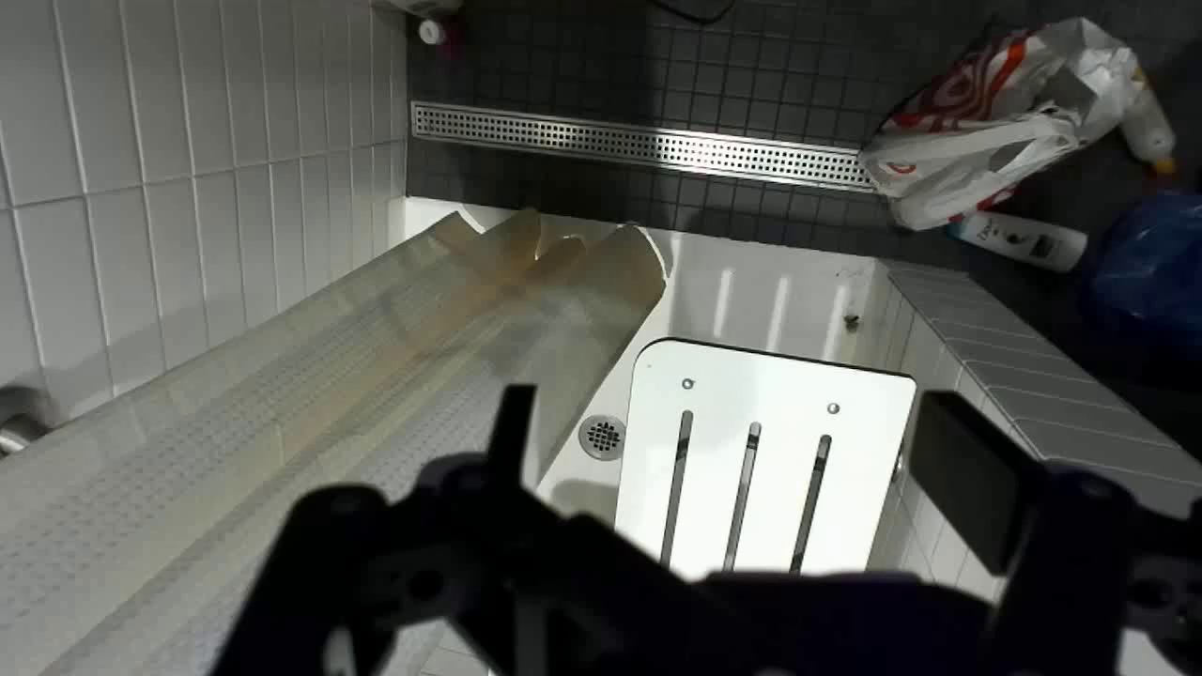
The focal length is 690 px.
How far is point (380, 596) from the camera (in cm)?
10.8
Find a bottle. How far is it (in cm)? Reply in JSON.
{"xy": [1146, 128], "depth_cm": 105.0}
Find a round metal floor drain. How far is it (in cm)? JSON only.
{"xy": [603, 430], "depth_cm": 155.2}
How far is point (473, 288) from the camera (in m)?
0.94
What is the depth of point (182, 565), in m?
0.41
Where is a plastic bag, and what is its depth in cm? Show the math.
Pixel: (1141, 299)
Opposite edges: (1142, 202), (1142, 342)
Size in pixels = 342 − 202 = 140 px
Actual size ≈ 22.8 cm
Distance from the camera = focal length × actual size ÷ size in pixels = 690 × 22.8 ÷ 140 = 112.4 cm
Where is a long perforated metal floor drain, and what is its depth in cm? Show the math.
Pixel: (690, 151)
Opposite edges: (412, 118), (863, 171)
Size in pixels = √((863 − 412)² + (171 − 118)²) = 454 px
Actual size ≈ 84.6 cm
Distance from the camera = focal length × actual size ÷ size in pixels = 690 × 84.6 ÷ 454 = 128.6 cm
